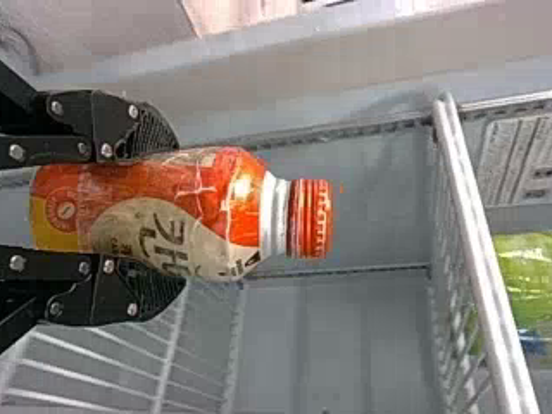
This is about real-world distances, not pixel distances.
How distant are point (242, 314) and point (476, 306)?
1.465 feet

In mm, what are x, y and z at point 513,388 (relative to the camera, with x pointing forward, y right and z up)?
(153, 101, -77)

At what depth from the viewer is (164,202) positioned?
14.1cm

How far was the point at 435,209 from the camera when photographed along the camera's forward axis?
1.271ft

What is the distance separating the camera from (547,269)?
195mm

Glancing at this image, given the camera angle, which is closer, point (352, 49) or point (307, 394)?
point (352, 49)

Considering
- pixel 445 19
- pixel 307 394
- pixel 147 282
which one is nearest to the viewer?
pixel 147 282

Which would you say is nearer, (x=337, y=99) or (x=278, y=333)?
(x=337, y=99)

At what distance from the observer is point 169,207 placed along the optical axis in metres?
0.14

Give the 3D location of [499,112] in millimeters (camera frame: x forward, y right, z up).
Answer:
(290, 180, 76)

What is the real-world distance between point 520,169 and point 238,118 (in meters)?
0.27

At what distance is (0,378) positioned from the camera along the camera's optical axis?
0.737ft

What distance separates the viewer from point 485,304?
0.574 feet

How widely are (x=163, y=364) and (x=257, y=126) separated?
0.863 ft

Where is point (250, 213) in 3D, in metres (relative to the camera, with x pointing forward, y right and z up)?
(0.138, -0.009, -0.002)

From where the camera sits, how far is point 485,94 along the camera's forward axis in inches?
10.94

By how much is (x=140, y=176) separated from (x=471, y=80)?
248mm

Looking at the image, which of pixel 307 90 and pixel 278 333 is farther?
pixel 278 333

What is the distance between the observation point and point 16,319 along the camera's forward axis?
0.371ft

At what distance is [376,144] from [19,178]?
0.38 metres

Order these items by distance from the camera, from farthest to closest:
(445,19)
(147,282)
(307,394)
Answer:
(307,394) > (445,19) > (147,282)

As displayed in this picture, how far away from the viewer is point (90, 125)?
0.432 ft

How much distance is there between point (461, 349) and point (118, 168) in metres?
0.30
